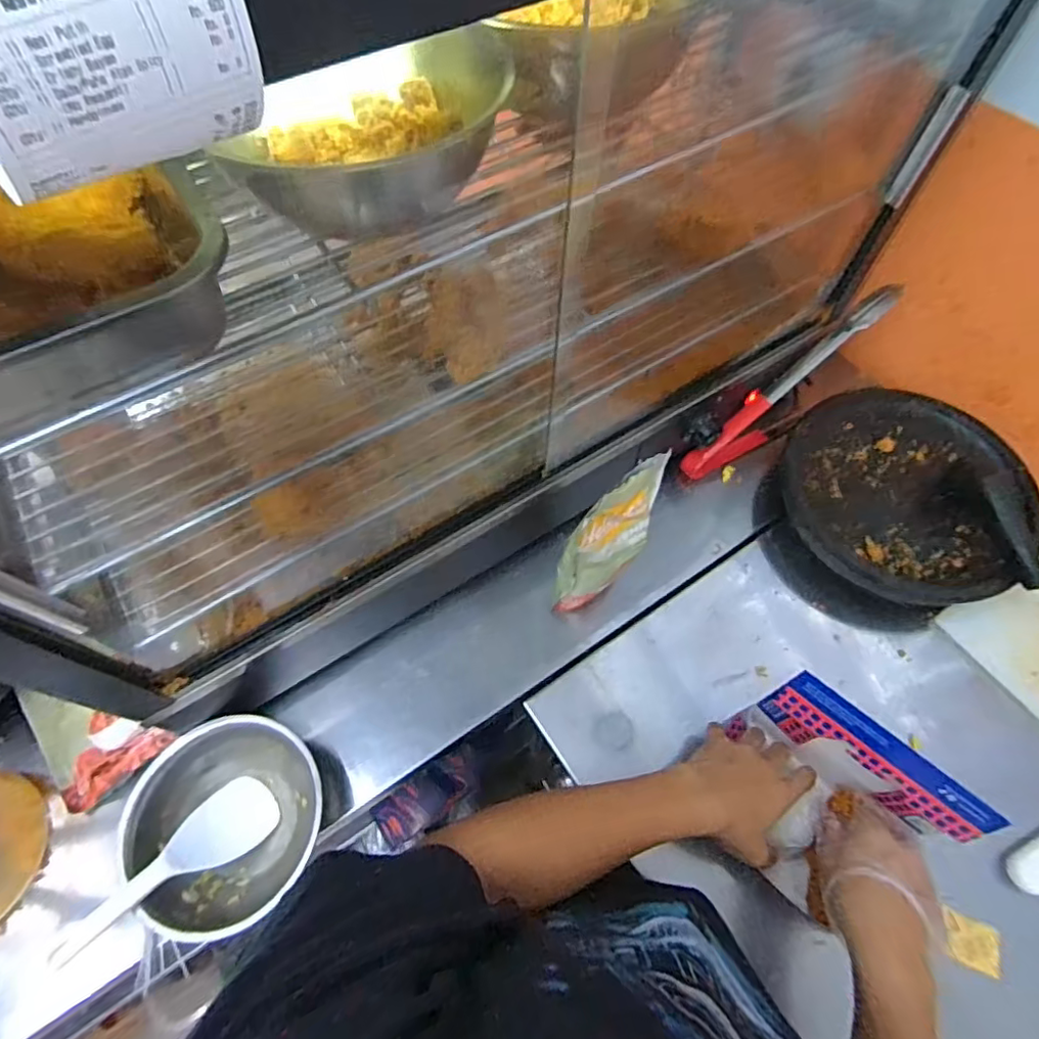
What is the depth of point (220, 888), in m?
0.535
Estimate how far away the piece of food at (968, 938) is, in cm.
52.6
